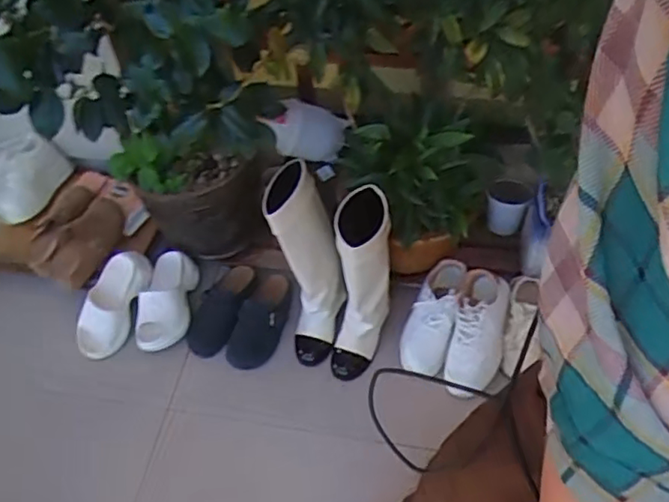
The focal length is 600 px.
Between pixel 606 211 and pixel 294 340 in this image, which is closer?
pixel 606 211

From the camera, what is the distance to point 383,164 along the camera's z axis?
116.4cm

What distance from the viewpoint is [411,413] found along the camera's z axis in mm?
1230

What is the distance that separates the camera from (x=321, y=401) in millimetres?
1278

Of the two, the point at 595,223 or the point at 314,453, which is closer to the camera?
the point at 595,223

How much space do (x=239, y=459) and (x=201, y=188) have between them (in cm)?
56.0

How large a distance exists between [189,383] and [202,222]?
1.151 ft

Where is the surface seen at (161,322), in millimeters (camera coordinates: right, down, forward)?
(-390, 161, 1352)

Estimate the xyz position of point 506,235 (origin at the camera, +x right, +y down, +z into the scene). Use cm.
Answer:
(42.3, -3.8, 148.3)

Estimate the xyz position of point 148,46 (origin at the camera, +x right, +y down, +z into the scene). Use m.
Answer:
(-0.301, -0.332, 0.972)

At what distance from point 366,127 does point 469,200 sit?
0.920 feet

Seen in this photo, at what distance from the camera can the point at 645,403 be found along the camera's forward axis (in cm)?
21.0

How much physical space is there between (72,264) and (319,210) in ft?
2.066

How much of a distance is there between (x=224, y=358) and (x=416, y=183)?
55.7 cm

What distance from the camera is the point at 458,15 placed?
0.967 m

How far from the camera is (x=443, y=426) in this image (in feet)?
4.058

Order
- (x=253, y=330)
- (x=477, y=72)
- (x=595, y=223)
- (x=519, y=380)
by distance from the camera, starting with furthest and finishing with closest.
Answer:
(x=253, y=330) > (x=477, y=72) > (x=519, y=380) > (x=595, y=223)

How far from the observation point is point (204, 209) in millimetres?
1313

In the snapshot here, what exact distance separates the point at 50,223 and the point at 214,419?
0.604 meters

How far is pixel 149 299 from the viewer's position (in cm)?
134.1

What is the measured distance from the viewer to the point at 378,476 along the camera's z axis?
48.82 inches

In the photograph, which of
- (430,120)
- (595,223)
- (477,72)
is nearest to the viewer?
(595,223)
